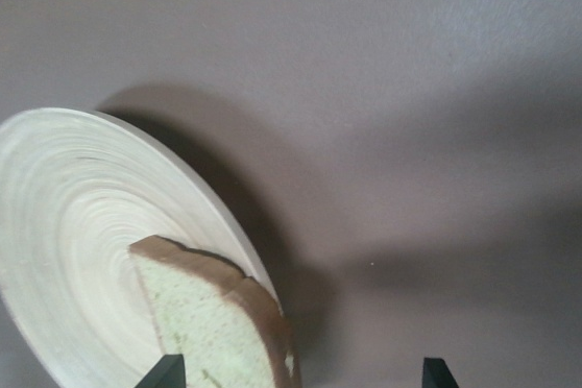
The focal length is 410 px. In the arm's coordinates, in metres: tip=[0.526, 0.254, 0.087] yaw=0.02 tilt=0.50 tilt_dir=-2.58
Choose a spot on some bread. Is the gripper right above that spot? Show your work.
Bread: at (217, 317)
Going straight down, the gripper lands at: (380, 269)
Error right in the image ≈ -0.087 m
Error up in the image ≈ -0.027 m
Image right, in the arm's axes = (cos(yaw), sin(yaw)) = (cos(0.02), sin(0.02)) = (1.000, 0.020)
Image up, in the arm's axes = (-sin(yaw), cos(yaw)) = (-0.020, 1.000)
Move = error right · image right + error up · image up = -0.087 · (1.000, 0.020) + (-0.027) · (-0.020, 1.000) = (-0.086, -0.029) m
Goal = tip + move = (0.526, 0.254) + (-0.086, -0.029) = (0.440, 0.225) m
Distance to move = √((-0.086)² + (-0.029)²) = 0.091 m
Lined up (within 0.02 m)? 0.091 ≥ 0.02, so no
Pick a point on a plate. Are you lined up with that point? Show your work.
Plate: at (89, 185)
Going straight down, the gripper lands at: (380, 269)
Error right in the image ≈ -0.218 m
Error up in the image ≈ 0.035 m
Image right, in the arm's axes = (cos(yaw), sin(yaw)) = (cos(0.02), sin(0.02)) = (1.000, 0.020)
Image up, in the arm's axes = (-sin(yaw), cos(yaw)) = (-0.020, 1.000)
Move = error right · image right + error up · image up = -0.218 · (1.000, 0.020) + 0.035 · (-0.020, 1.000) = (-0.219, 0.031) m
Goal = tip + move = (0.526, 0.254) + (-0.219, 0.031) = (0.307, 0.285) m
Distance to move = √((-0.219)² + 0.031²) = 0.221 m
Lined up (within 0.02 m)? 0.221 ≥ 0.02, so no
